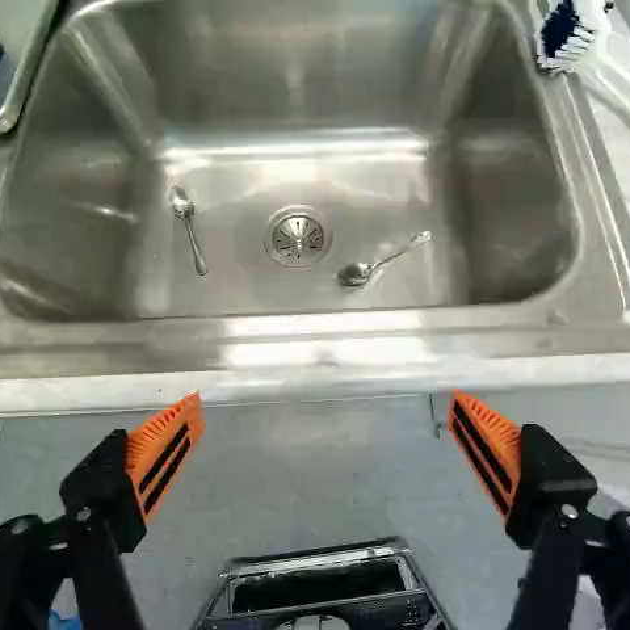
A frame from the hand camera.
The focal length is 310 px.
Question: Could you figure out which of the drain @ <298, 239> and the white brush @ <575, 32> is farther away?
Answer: drain

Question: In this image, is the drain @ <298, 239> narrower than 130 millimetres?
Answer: Yes.

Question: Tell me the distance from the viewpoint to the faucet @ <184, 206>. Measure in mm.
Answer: 507

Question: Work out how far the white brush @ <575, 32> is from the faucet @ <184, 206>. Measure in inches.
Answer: 20.6

